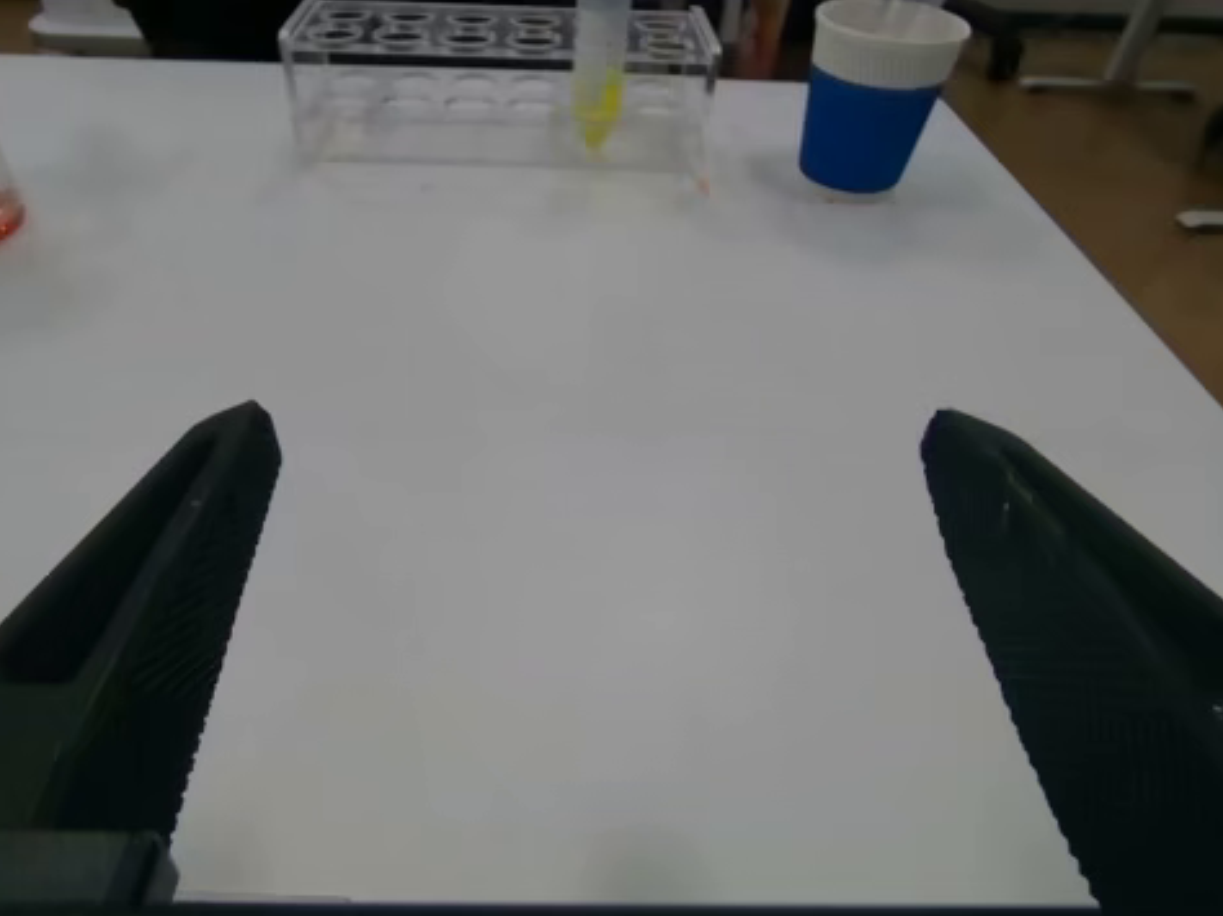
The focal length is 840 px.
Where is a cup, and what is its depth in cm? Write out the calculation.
Position in the image: (886, 39)
Edge pixels: (809, 91), (933, 105)
Apparent span = sqrt((933 - 809)^2 + (105 - 91)^2) = 125 px
True span ≈ 6.4 cm
Depth = focal length * true span / apparent span = 840 * 6.4 / 125 = 43.0 cm
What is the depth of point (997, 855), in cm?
22.0
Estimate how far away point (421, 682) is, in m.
0.251
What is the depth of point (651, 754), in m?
0.237
